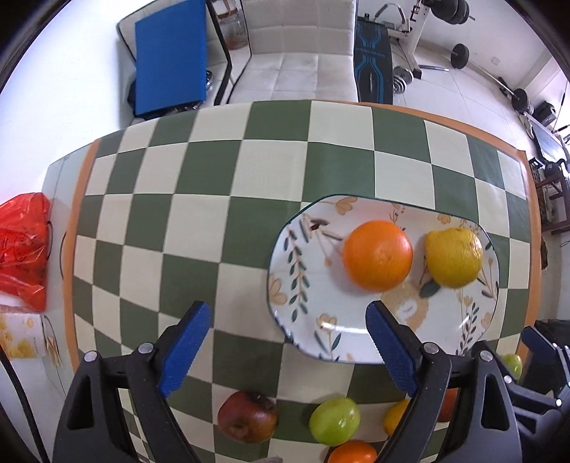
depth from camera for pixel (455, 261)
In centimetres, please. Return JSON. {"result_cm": 14.8}
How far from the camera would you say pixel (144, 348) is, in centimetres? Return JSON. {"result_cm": 6.7}
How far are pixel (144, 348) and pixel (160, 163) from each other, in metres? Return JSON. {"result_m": 0.262}
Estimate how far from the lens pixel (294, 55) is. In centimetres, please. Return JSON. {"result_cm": 59.4}
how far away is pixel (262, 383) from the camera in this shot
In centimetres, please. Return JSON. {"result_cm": 20.5}
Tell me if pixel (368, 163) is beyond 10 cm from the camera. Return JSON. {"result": true}
